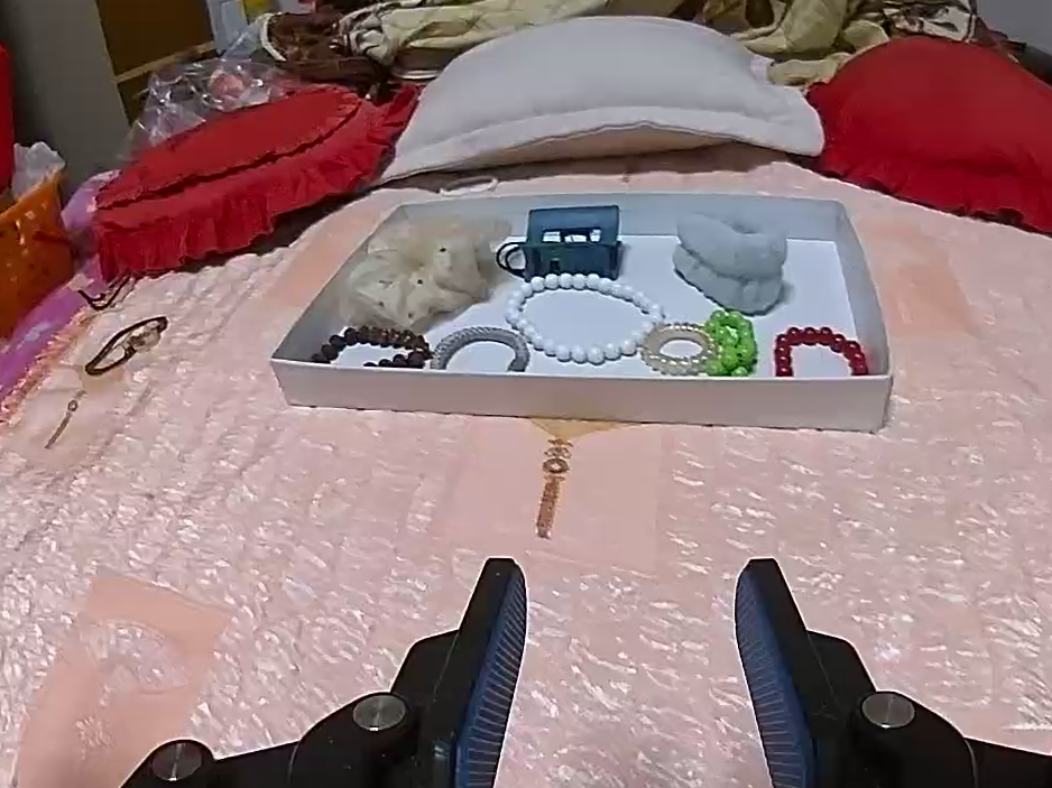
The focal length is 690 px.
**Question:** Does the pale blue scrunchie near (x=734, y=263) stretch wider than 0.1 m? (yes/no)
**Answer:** no

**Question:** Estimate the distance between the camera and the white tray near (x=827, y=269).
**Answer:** 0.453 m

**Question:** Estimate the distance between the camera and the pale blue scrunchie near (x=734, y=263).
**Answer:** 0.391 m

